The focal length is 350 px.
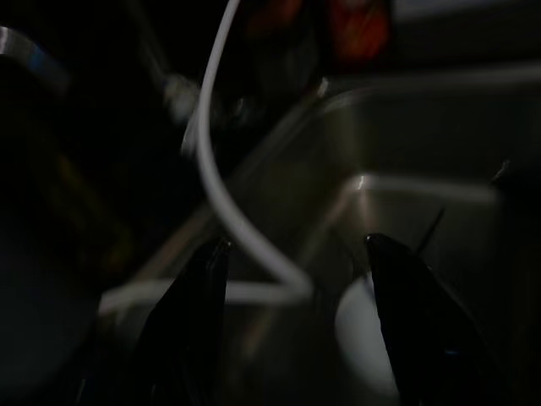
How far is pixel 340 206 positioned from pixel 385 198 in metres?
0.083

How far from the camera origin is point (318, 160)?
0.592m

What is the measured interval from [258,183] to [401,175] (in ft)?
0.924

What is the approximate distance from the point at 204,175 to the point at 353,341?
0.904 ft

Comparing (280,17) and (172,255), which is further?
(280,17)

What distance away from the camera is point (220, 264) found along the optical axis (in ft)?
0.304

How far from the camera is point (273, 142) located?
52.2 cm

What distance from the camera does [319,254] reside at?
0.567 meters

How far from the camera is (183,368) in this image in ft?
0.215

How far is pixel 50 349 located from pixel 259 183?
1.000 feet

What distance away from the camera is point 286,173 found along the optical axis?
53.5 cm

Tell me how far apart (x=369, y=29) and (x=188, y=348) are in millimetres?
621

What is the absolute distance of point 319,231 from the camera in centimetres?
59.5

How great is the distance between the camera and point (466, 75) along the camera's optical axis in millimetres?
478

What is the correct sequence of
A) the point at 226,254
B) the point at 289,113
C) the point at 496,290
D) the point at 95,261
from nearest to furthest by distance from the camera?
the point at 226,254 → the point at 95,261 → the point at 496,290 → the point at 289,113

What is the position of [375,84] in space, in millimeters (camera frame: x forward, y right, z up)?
(557, 165, 190)

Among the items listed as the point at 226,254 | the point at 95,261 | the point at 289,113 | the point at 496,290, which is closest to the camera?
the point at 226,254

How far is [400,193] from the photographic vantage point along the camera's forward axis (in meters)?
0.614

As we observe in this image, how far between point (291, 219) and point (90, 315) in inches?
12.65

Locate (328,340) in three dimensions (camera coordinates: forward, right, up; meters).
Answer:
(0.452, 0.072, -0.184)

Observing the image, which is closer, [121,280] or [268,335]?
[121,280]

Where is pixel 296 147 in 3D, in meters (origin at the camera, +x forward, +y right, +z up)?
(0.545, 0.035, 0.085)

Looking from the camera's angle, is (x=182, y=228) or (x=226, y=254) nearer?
(x=226, y=254)
